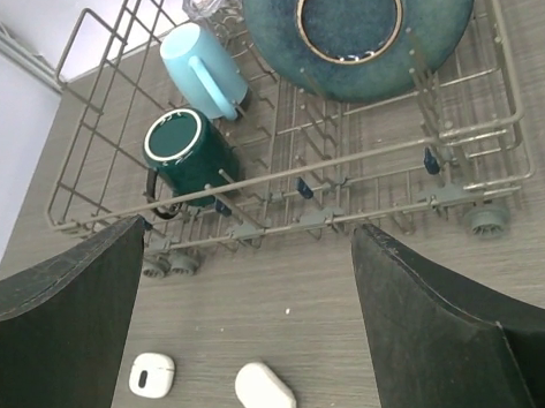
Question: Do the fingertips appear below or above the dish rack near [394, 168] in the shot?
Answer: In the shot, the fingertips are below the dish rack near [394, 168].

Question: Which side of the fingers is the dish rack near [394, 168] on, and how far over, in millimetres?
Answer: Around 145 mm to the right.

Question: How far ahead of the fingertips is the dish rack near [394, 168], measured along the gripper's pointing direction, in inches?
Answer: About 8.8 in along the axis.

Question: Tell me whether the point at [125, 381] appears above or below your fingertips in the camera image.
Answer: In the camera image, the point at [125, 381] is below the fingertips.

